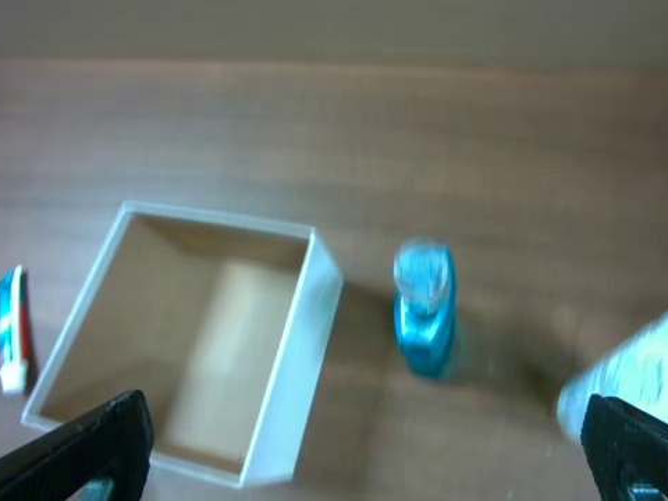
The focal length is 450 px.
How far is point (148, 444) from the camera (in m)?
0.093
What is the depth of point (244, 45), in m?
0.575
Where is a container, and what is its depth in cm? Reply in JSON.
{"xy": [198, 324], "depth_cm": 45.1}
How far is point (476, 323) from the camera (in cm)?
41.2
